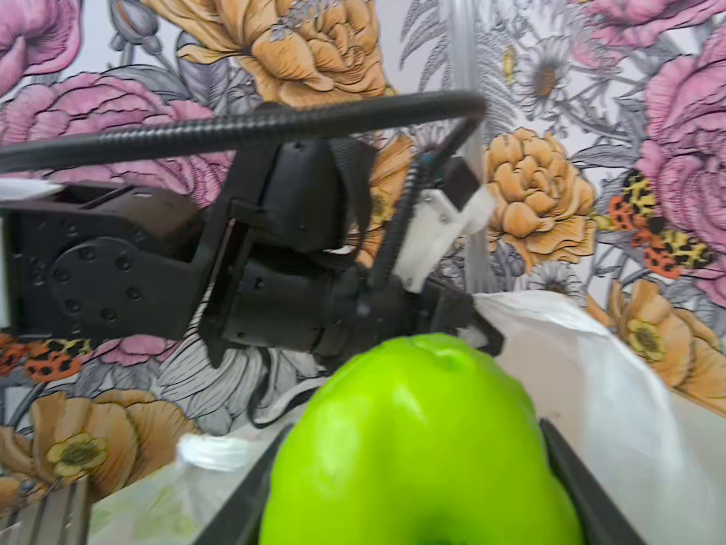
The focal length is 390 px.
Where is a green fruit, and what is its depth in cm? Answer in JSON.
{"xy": [388, 478], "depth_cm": 6.5}
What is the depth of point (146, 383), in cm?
54.3
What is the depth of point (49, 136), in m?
0.451
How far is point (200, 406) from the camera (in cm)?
58.3
